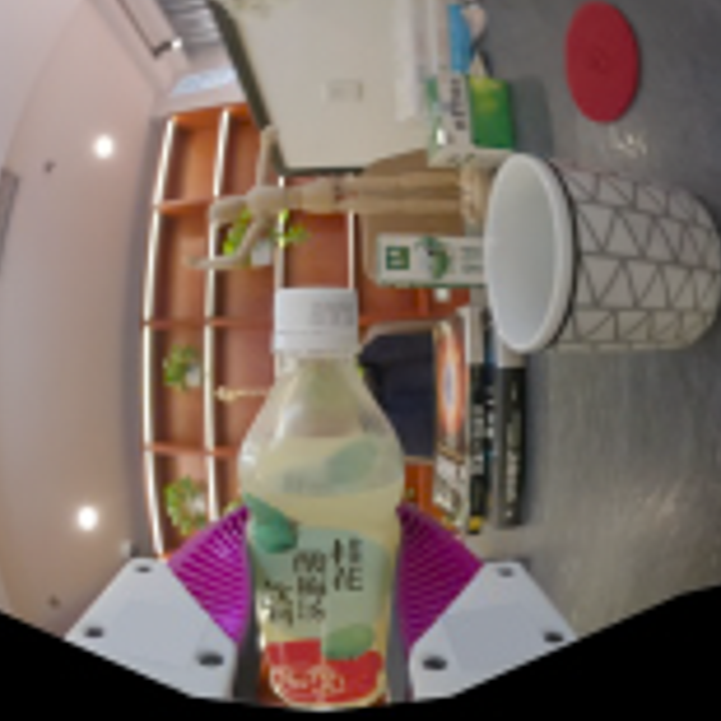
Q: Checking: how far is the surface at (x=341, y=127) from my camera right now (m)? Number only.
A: 1.09
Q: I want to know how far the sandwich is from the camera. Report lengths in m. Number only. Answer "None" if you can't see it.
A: None
